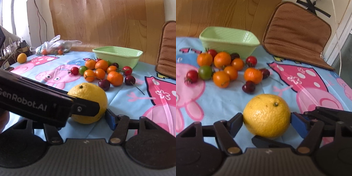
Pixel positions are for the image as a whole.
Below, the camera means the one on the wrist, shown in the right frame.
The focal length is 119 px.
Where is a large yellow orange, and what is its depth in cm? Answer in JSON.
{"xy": [266, 115], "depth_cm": 13.1}
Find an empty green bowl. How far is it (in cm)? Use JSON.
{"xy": [229, 42], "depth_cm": 26.2}
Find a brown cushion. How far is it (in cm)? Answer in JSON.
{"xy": [297, 32], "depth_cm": 51.3}
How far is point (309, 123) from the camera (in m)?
0.106
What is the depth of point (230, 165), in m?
0.046
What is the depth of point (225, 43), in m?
0.265
